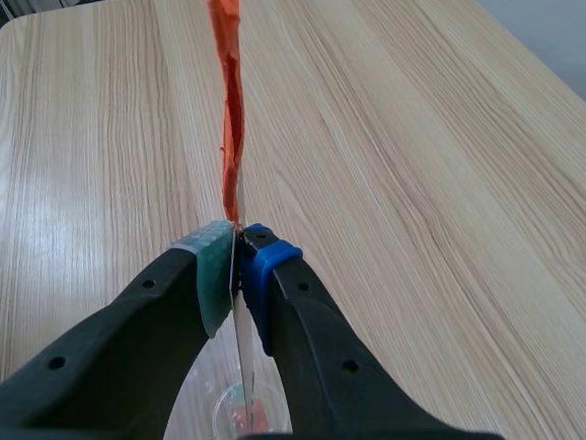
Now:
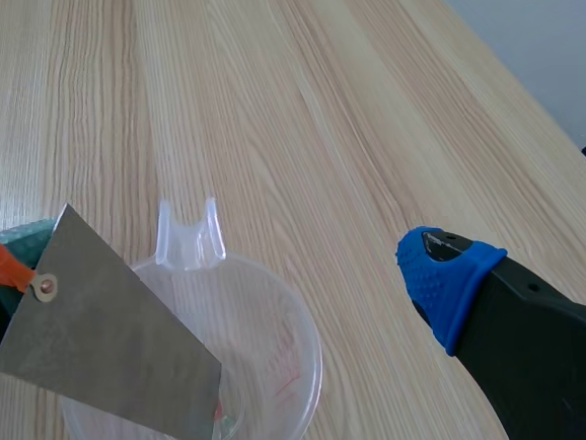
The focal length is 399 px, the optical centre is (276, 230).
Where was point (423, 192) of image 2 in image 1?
[447, 201]
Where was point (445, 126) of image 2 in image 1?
[468, 129]
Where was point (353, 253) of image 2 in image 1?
[380, 270]
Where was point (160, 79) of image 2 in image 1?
[193, 123]
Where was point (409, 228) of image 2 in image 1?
[434, 240]
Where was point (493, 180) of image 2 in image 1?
[521, 180]
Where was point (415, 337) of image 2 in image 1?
[443, 346]
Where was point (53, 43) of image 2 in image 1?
[100, 103]
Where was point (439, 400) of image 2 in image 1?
[470, 407]
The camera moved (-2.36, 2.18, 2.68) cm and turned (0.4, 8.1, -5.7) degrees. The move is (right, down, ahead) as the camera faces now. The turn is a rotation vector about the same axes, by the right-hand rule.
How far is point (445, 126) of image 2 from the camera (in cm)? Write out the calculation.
Same point in image 1: (468, 129)
Lens distortion: small
Corrected for the turn = (468, 129) rotated by (-0.4, -8.1, 5.7) degrees = (411, 153)
Parallax in x = 411 - 445 = -34 px
Pixels from centre = 411 - 276 = 135 px
Depth = (focal length * move right - pixels from centre * move ahead) / parallax = (399 * (-2.36) - 135 * 2.68) / (-34) = (-941.64 - 361.8) / (-34) = -1303.44 / (-34) = 38.3 cm
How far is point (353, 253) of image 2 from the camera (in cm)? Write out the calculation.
Same point in image 1: (380, 270)
Lens distortion: small
Corrected for the turn = (380, 270) rotated by (-0.4, -8.1, 5.7) degrees = (317, 279)
Parallax in x = 317 - 353 = -36 px
Pixels from centre = 317 - 276 = 41 px
Depth = (focal length * move right - pixels from centre * move ahead) / parallax = (399 * (-2.36) - 41 * 2.68) / (-36) = (-941.64 - 109.88) / (-36) = -1051.52 / (-36) = 29.2 cm
